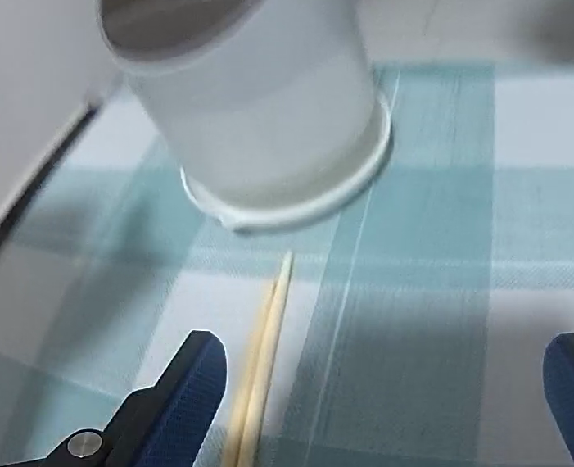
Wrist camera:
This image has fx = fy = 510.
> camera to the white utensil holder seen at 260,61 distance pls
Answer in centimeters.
It's about 17.5 cm away.
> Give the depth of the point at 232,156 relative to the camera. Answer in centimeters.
Approximately 21.1 cm.
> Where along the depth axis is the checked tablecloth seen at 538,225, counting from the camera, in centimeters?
Close to 19.7 cm.
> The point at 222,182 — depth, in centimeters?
Estimated at 22.7 cm.
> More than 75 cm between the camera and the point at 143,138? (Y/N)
N
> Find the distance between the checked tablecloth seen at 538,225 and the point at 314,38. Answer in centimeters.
I get 12.2 cm.
